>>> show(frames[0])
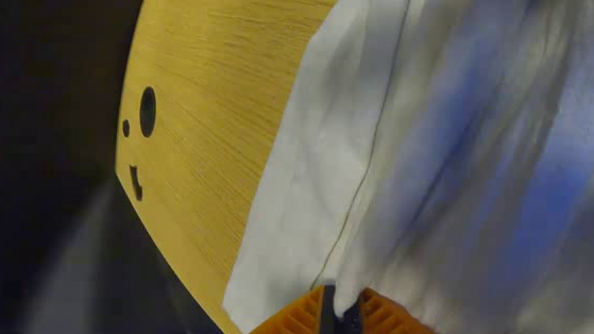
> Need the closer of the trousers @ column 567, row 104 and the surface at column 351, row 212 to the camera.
the trousers @ column 567, row 104
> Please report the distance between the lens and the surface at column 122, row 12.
337 mm
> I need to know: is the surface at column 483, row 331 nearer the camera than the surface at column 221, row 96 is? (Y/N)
Y
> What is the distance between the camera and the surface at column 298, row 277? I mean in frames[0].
164 mm
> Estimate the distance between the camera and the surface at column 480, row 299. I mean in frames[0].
102 mm
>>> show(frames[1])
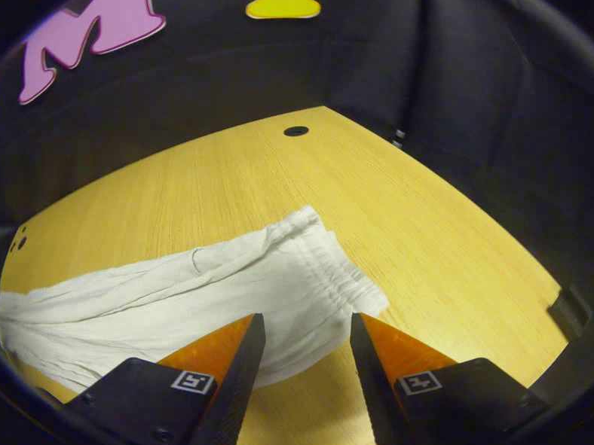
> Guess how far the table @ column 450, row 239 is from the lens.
251 mm
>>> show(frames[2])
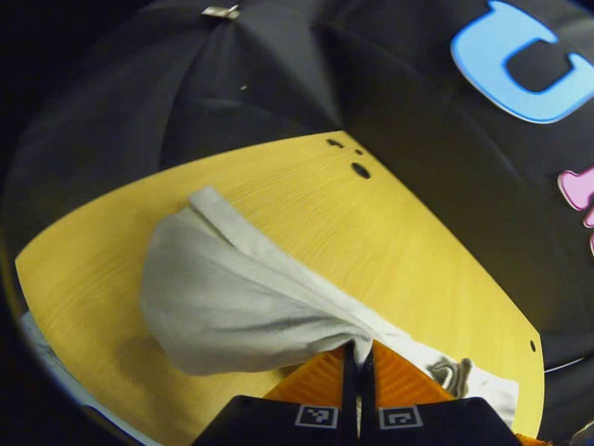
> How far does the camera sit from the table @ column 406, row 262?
376 mm
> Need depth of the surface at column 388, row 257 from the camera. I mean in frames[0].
128 mm
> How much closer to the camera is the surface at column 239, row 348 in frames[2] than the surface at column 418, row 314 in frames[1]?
59 mm
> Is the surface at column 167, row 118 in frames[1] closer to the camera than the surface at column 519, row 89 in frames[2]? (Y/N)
N
